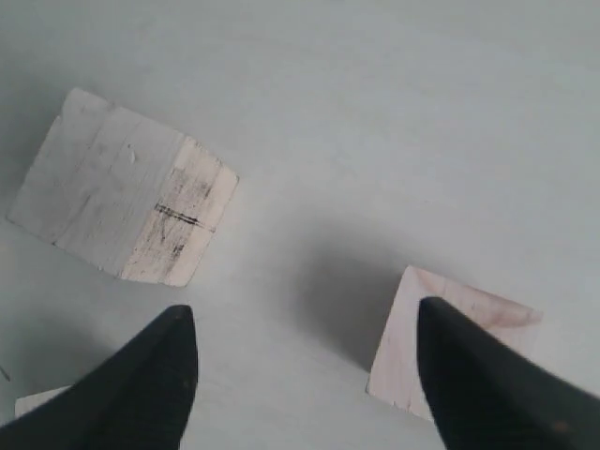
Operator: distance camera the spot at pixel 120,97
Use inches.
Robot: Approximately 13.5 inches.
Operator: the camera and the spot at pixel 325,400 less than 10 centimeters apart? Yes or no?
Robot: No
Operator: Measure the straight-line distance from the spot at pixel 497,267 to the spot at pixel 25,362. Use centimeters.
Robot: Roughly 30.9 centimeters in a straight line.
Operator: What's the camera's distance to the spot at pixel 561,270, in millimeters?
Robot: Looks like 261 millimeters.
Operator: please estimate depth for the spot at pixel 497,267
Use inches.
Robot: The camera is 10.5 inches from the spot at pixel 497,267.
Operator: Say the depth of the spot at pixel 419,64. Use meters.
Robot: About 0.304 meters.
